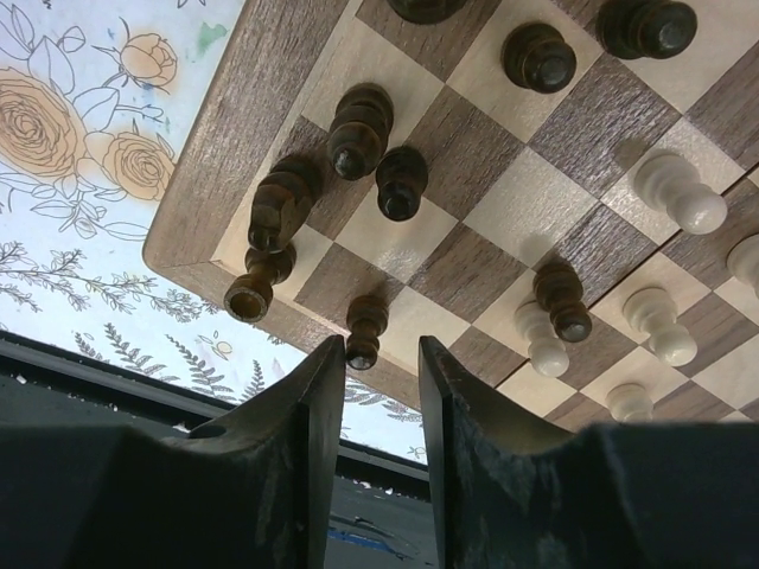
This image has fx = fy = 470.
When packing items in order from the camera's right side to its left side, would the gripper be packed before the dark pawn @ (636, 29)?
No
If the gripper closed right now aiming at the dark pawn, on which side of the gripper, from the camera's view, would the dark pawn be left behind, left or right?
Right
Could the gripper sweep through the whole left half of the photo and hit the part of the square chequered wooden board @ (530, 168)?
No
